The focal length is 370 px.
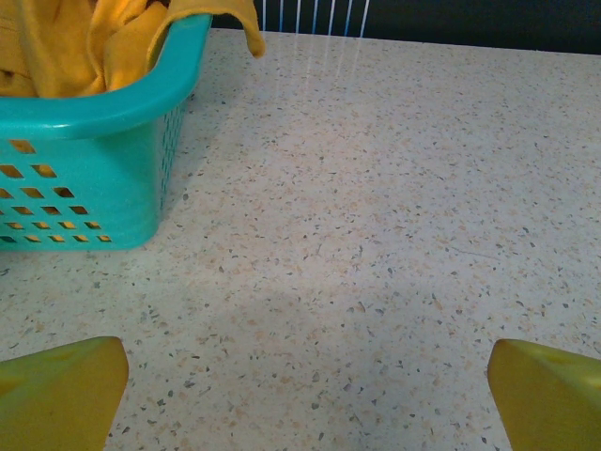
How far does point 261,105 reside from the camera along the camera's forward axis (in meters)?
0.29

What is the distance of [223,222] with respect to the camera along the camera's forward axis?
0.21 m

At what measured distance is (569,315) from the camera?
0.619 ft

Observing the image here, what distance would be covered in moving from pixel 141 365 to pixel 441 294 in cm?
14.8

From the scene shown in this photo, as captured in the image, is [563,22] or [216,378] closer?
[216,378]

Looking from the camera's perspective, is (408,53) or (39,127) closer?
(39,127)

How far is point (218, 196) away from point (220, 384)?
110mm

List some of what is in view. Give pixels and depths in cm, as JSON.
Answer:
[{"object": "t-shirts", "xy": [84, 38], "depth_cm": 16.9}]

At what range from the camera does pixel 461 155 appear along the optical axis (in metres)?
0.27

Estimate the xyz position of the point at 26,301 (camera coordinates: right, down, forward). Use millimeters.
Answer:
(-127, 35, 168)

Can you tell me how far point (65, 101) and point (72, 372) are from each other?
0.221 feet

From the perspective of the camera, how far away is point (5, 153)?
4.37 inches

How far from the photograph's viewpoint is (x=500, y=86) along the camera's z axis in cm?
34.7

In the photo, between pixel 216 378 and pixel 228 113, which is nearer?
pixel 216 378

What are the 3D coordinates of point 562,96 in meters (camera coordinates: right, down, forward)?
(0.250, -0.123, 0.346)

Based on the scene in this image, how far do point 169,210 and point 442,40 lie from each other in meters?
0.39

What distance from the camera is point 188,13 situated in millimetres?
136

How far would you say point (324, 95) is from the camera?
308mm
